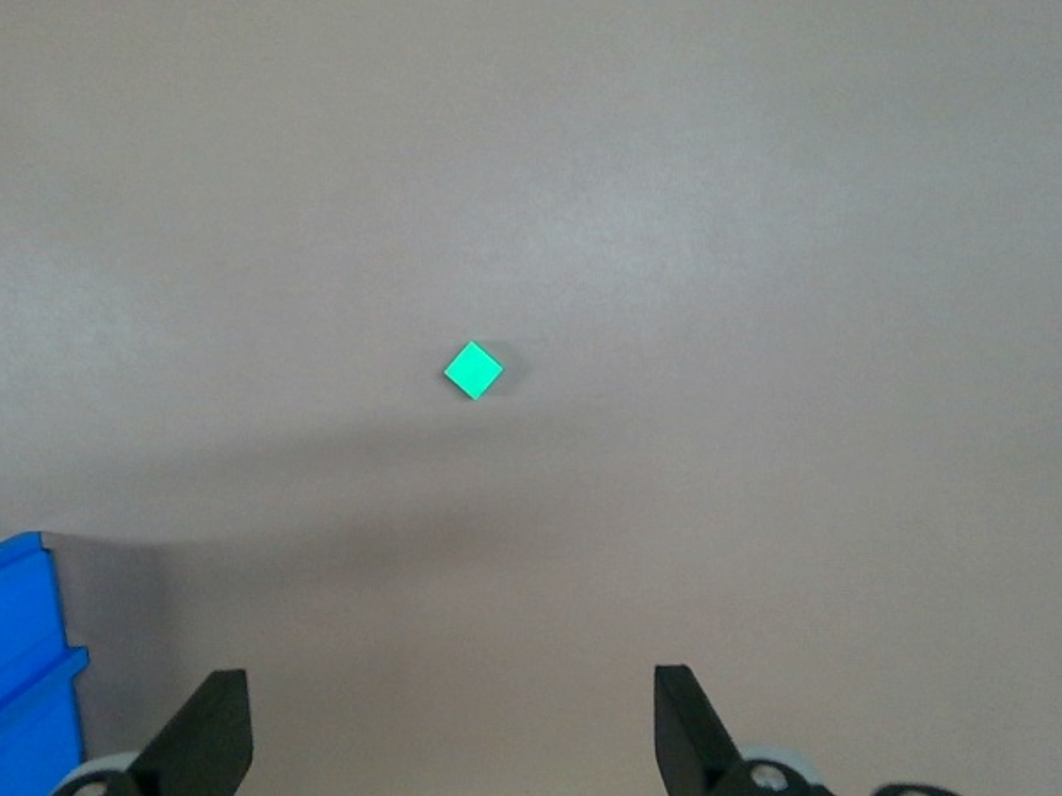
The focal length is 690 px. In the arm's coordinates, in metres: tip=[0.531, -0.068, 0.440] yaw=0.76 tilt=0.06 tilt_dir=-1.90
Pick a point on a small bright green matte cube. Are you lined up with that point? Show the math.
Small bright green matte cube: at (471, 372)
Spot straight below the gripper: (506, 425)
Gap right in the image ≈ -0.027 m
Gap up in the image ≈ 0.048 m
Image right, in the arm's axes = (cos(yaw), sin(yaw)) = (cos(0.76), sin(0.76)) = (0.725, 0.689)
Image up, in the arm's axes = (-sin(yaw), cos(yaw)) = (-0.689, 0.725)
Move = gap right × image right + gap up × image up = -0.027 × (0.725, 0.689) + 0.048 × (-0.689, 0.725) = (-0.053, 0.016) m
Goal = tip + move = (0.531, -0.068) + (-0.053, 0.016) = (0.478, -0.052) m
Length of the move = √((-0.053)² + 0.016²) = 0.055 m
Lined up (within 0.02 m)? 0.055 ≥ 0.02, so no
